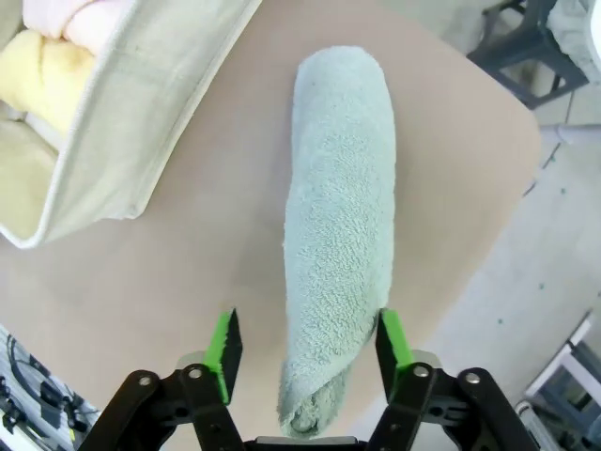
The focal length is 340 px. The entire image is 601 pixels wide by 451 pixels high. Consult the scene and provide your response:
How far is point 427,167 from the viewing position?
27.9 cm

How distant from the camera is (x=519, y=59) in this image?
0.785 meters

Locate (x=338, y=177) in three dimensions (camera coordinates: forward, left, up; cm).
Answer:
(17.5, -1.9, 2.9)

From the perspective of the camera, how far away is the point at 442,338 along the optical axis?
129.1cm

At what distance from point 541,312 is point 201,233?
1529 mm

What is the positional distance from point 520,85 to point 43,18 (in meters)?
1.341

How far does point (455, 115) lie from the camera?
266 mm

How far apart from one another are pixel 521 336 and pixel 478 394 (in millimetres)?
1564

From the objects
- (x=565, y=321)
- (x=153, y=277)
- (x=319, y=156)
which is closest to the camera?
(x=319, y=156)

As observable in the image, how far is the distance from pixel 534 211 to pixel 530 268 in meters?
0.237

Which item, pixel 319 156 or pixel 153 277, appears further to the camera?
pixel 153 277

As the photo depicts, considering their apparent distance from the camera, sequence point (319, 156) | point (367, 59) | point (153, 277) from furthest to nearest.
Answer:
point (153, 277), point (367, 59), point (319, 156)

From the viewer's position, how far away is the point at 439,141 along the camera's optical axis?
273mm

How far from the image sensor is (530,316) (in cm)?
124.1

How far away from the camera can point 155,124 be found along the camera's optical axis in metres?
0.234

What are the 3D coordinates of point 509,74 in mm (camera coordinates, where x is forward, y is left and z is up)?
(1012, -780, 594)

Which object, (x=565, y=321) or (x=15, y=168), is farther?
(x=565, y=321)

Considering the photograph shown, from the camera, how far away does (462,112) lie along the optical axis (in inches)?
10.43

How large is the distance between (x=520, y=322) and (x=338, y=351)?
4.955 feet

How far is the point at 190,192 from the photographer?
0.303 meters

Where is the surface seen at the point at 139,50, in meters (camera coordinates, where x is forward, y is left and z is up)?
(0.163, 0.094, 0.106)

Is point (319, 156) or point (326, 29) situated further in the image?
point (326, 29)

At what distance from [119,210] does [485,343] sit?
1.485 meters
